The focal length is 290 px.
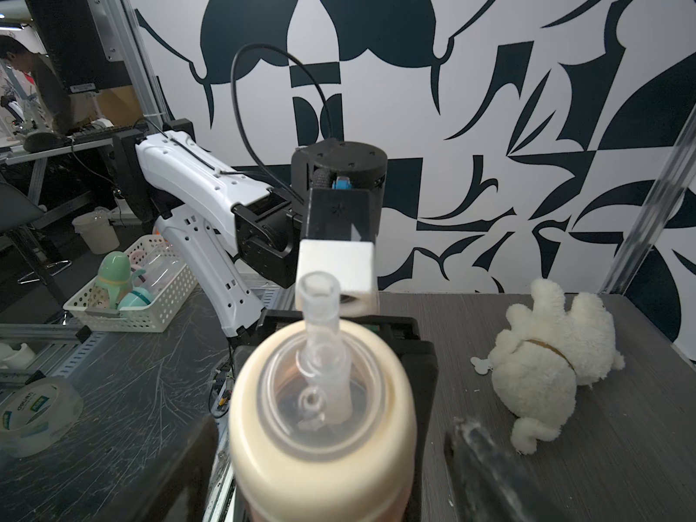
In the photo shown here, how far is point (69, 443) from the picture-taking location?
0.466 meters

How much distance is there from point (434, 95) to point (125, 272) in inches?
29.54

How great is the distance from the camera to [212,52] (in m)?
0.555

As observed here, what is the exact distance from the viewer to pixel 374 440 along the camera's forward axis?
0.072 metres

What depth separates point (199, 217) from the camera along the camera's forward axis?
0.417m

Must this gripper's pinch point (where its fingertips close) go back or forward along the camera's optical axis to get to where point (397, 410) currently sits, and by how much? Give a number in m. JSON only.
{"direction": "back", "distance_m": 0.018}

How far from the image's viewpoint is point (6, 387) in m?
0.544

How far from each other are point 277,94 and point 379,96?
0.202 metres

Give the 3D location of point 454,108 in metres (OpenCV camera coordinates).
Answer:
(0.204, -0.273, 0.569)

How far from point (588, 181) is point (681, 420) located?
16.17 inches

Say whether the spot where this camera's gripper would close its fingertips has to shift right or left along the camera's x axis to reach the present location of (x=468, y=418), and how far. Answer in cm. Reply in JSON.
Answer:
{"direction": "right", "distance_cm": 19.6}

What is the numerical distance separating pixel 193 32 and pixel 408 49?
40.0 centimetres

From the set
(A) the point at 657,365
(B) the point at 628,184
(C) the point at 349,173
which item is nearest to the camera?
(C) the point at 349,173

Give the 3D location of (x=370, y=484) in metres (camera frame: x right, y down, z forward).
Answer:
(0.005, 0.048, 0.067)

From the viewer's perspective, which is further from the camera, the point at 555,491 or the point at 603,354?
the point at 603,354

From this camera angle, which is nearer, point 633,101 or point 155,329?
point 633,101

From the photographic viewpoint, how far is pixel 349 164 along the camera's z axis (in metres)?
0.194

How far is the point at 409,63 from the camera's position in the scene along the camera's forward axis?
0.537m

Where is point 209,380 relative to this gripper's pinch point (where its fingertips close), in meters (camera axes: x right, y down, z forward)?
(-0.263, 0.161, 0.451)

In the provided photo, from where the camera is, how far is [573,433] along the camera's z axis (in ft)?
1.474

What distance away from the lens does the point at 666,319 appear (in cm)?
60.1

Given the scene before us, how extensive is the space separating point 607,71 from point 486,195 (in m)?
0.259

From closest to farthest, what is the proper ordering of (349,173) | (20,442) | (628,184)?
(349,173) < (20,442) < (628,184)

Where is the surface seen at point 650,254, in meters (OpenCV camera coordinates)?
(0.642, -0.012, 0.641)

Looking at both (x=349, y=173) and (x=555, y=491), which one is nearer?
(x=349, y=173)

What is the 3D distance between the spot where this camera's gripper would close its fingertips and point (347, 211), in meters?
0.075

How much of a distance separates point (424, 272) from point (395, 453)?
73.3cm
